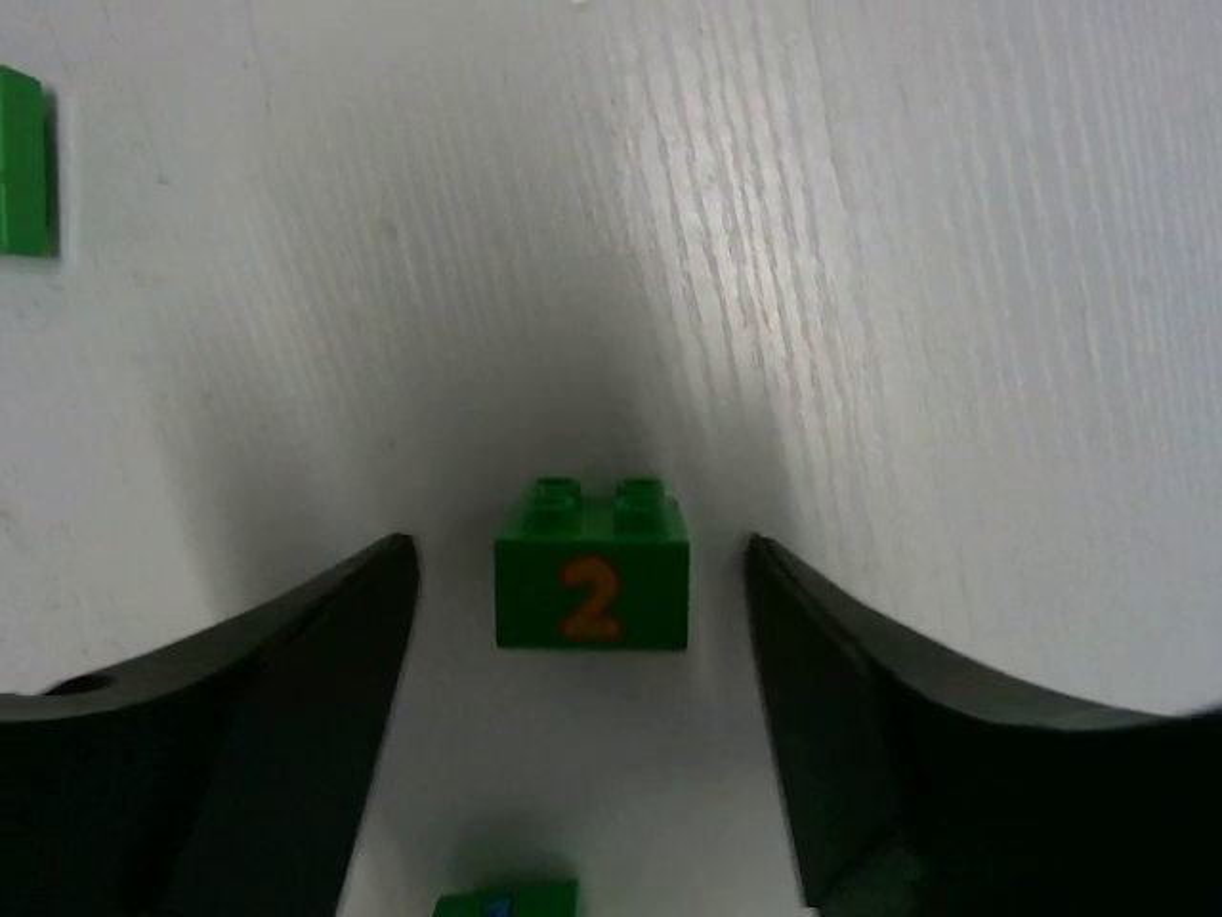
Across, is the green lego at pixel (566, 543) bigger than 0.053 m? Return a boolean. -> False
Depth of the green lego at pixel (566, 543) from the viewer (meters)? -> 0.12 m
